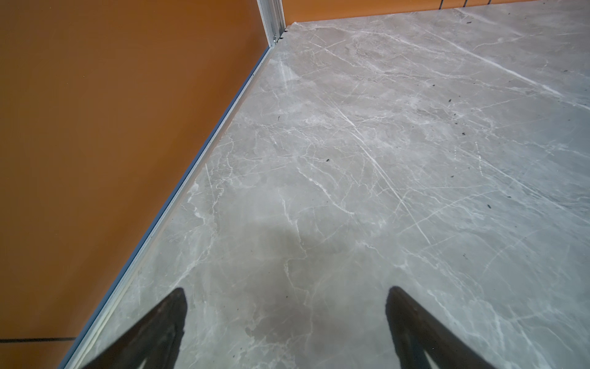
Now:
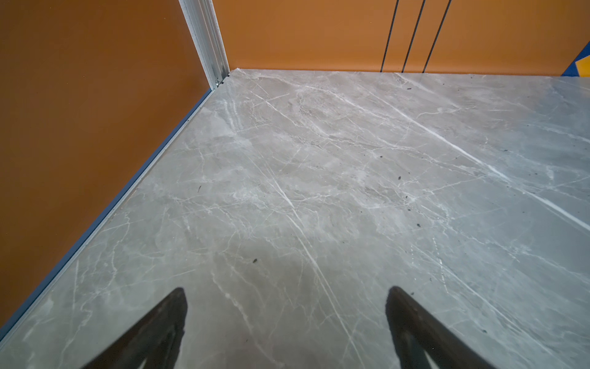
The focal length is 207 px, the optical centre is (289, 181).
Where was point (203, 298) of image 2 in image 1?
[294, 181]
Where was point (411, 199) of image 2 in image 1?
[459, 116]
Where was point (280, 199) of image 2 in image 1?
[343, 122]
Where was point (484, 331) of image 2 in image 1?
[509, 197]
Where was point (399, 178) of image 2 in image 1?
[449, 101]
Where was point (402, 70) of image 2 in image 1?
[463, 5]
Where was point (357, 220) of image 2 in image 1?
[409, 133]
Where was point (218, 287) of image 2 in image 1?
[303, 175]
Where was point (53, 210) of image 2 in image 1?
[180, 135]
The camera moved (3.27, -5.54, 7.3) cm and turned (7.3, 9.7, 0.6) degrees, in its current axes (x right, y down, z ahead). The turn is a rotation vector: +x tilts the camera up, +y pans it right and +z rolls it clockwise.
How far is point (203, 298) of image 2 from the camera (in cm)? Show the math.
Same point in image 1: (294, 181)
Lens distortion: small, but non-square pixels can throw off triangulation
Depth by eye ≈ 16.2 cm
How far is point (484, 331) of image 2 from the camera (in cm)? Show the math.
Same point in image 1: (509, 197)
Lens distortion: small, but non-square pixels can throw off triangulation
Depth by eye ≈ 13.4 cm
